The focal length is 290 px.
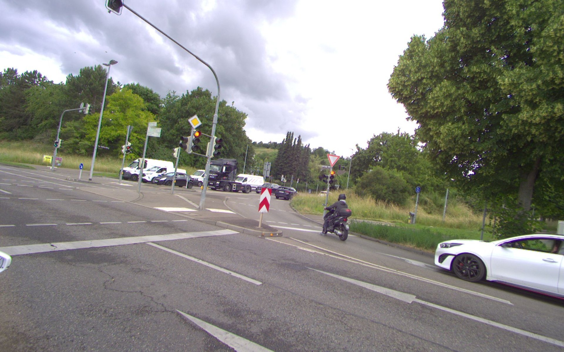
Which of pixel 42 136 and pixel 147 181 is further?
pixel 42 136

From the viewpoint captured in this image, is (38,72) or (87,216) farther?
(38,72)

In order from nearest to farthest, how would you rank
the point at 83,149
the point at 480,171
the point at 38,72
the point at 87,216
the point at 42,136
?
the point at 87,216 < the point at 480,171 < the point at 83,149 < the point at 42,136 < the point at 38,72

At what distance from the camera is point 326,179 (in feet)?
262

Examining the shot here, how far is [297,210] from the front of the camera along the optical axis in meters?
21.1

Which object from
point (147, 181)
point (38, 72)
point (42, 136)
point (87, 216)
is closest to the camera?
point (87, 216)

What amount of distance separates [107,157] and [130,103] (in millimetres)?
9400

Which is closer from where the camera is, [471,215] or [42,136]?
[471,215]

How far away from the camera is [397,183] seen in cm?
2671

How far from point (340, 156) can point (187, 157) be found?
42.4 metres

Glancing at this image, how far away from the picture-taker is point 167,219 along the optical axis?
9030mm

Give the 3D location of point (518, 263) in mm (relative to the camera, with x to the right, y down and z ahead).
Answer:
(5104, 1657, 6276)

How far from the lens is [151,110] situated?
206 feet

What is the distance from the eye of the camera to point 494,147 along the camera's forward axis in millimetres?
9463

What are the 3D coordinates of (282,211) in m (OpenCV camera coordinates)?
(-0.04, 1.81, 19.96)

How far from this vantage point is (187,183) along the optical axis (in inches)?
1036

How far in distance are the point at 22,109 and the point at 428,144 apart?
69.8m

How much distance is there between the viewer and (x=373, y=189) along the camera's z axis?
85.6ft

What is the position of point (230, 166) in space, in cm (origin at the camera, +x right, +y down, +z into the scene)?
(-612, -193, 3372)

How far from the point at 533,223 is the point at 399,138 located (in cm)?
2765

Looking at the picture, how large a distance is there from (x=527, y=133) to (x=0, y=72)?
99.1 metres

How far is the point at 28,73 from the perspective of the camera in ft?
181

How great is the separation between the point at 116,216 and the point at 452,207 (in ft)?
96.1
